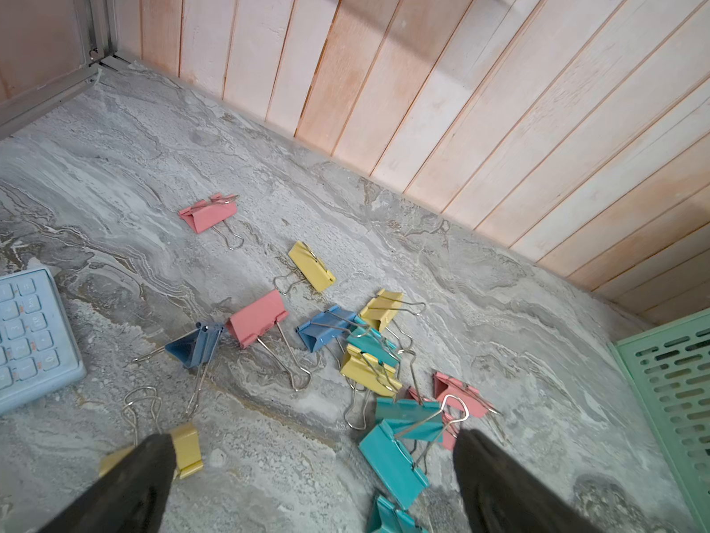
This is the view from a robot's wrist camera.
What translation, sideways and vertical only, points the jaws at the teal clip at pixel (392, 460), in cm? Right: 5.7 cm, down: 12.4 cm
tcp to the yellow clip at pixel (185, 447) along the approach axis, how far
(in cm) 5.2 cm
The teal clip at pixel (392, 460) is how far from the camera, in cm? 21.6 cm
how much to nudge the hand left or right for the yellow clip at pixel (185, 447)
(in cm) Left: 7.6 cm
